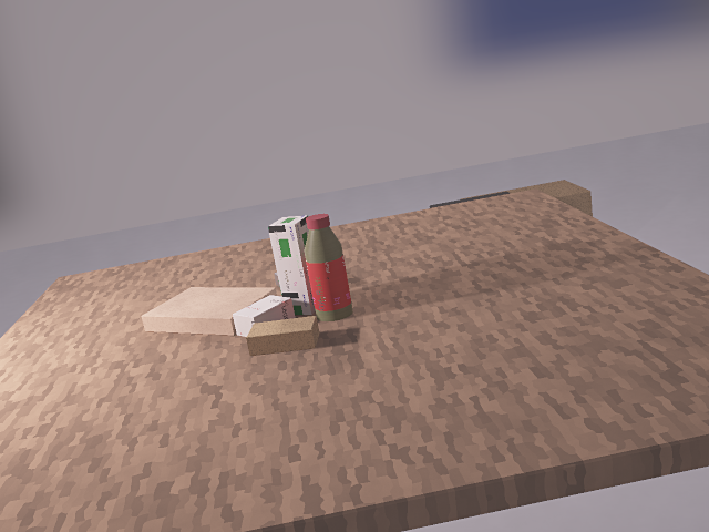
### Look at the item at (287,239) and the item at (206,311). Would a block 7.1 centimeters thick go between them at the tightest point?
No

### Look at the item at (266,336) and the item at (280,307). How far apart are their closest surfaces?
Approximately 0.5 centimeters

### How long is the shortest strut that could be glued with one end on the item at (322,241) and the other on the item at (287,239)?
Approximately 0.9 centimeters

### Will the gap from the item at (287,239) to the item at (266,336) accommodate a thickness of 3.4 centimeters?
Yes

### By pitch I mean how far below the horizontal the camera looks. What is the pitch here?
Approximately 17°

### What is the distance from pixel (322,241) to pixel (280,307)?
Approximately 11.0 centimeters

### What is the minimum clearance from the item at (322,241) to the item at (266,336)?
Approximately 3.9 centimeters

